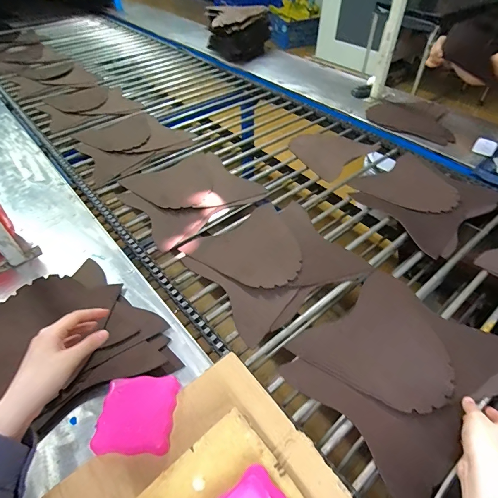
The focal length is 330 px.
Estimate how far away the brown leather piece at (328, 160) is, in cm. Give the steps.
Edges: (288, 146), (379, 147)
Actual size ≈ 28.6 cm
Size in the image = √((379 − 288)² + (147 − 146)²) = 91 px
Depth = focal length × actual size ÷ size in the image = 330 × 28.6 ÷ 91 = 103.7 cm
